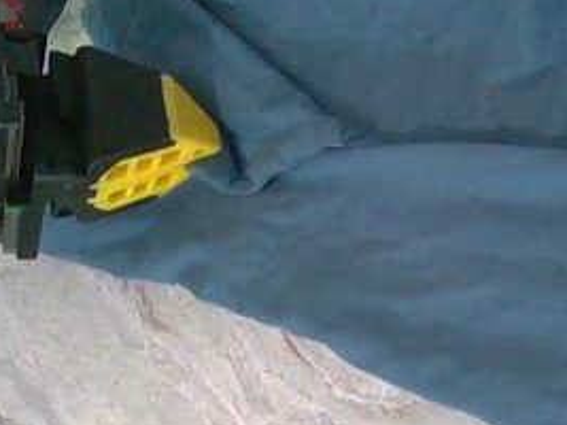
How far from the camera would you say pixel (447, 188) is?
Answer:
32.5 cm or so.
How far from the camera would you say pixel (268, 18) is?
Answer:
40.5 cm or so.
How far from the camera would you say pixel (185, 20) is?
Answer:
41.3 cm or so.
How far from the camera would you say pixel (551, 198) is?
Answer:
29.8 cm or so.
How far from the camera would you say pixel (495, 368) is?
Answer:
29.8 cm or so.
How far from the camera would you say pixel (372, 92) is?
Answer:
36.3 cm or so.
